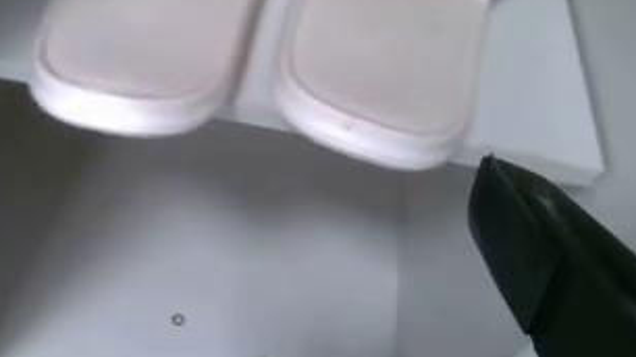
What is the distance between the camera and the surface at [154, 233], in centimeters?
45.8

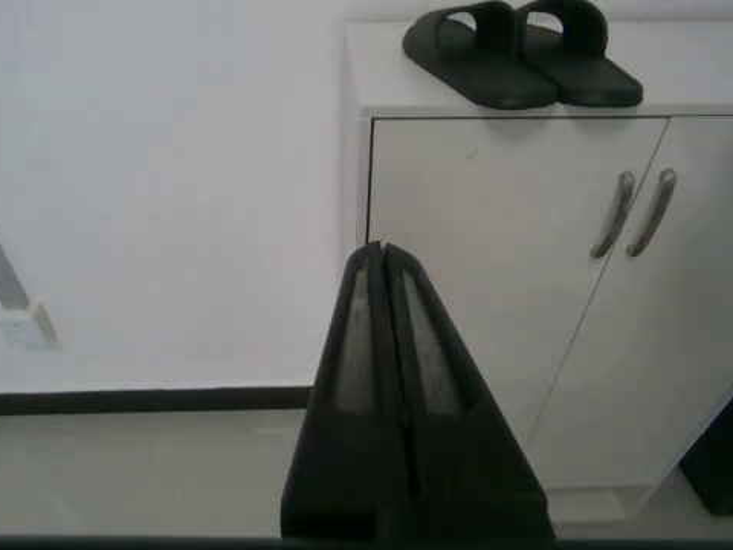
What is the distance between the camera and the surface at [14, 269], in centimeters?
83.6

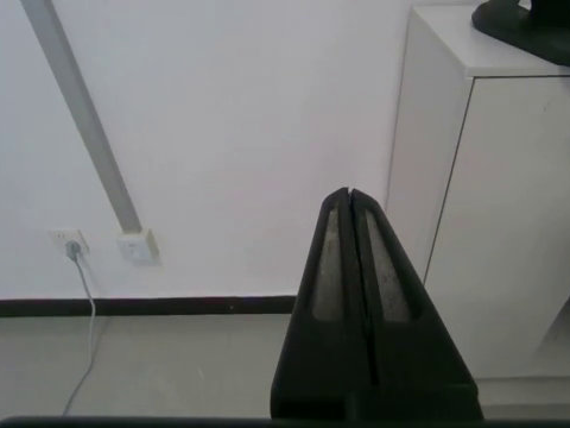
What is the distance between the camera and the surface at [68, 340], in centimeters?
110.0

